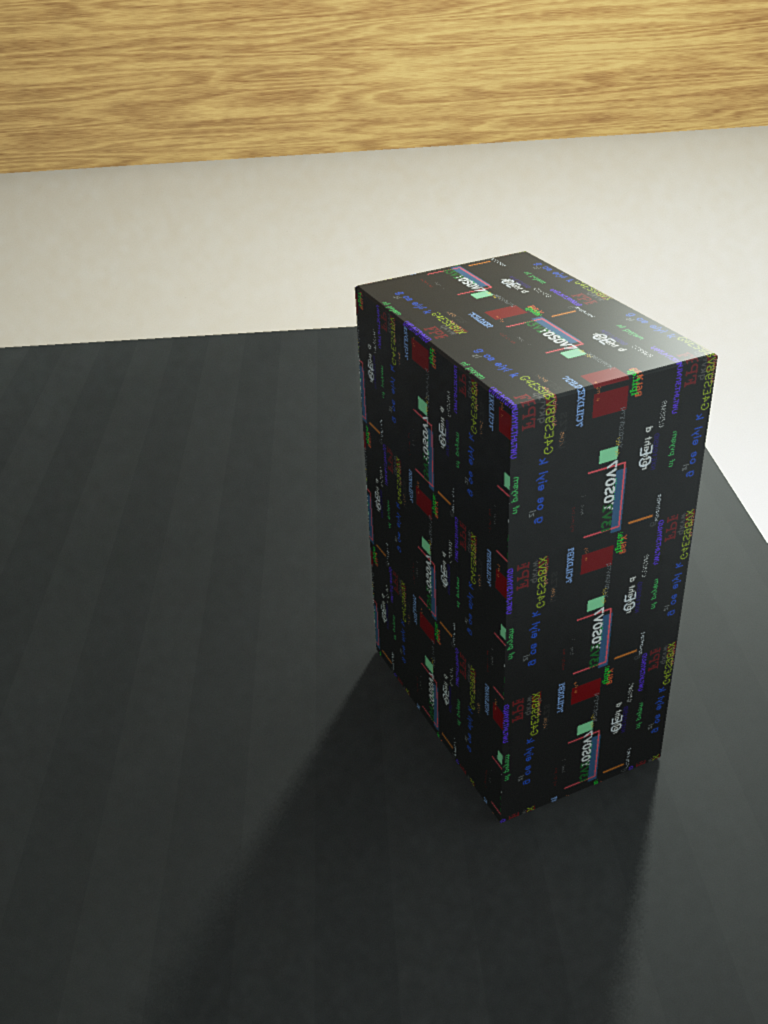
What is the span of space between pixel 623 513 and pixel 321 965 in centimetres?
16.4

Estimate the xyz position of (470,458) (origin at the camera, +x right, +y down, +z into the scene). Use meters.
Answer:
(0.025, -0.015, 0.300)

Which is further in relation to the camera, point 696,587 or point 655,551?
point 696,587

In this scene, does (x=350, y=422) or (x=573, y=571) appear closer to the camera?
(x=573, y=571)

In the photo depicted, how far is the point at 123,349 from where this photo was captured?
71.2 cm

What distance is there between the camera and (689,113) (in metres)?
3.598

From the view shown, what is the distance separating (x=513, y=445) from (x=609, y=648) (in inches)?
3.68

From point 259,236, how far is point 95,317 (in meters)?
0.633

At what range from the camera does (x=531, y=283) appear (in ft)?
1.124

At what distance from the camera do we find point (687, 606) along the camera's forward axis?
451 mm

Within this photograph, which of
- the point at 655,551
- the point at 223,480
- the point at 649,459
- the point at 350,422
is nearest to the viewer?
the point at 649,459

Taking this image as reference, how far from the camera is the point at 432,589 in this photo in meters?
0.356

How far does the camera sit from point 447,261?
8.561 feet

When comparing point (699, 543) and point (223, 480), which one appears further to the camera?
point (223, 480)

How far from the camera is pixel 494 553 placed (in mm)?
302

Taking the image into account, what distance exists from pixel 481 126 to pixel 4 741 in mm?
3503

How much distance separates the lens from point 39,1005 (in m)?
0.307

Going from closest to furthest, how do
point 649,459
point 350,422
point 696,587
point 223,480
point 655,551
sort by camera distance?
point 649,459 → point 655,551 → point 696,587 → point 223,480 → point 350,422

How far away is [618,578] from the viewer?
0.320 meters

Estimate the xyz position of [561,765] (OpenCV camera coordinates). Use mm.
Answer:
(61, 87, 354)

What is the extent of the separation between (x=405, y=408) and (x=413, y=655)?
105mm

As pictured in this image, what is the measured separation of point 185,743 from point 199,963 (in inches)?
3.73

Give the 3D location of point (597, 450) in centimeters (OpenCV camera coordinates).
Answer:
(6.0, -1.7, 29.0)
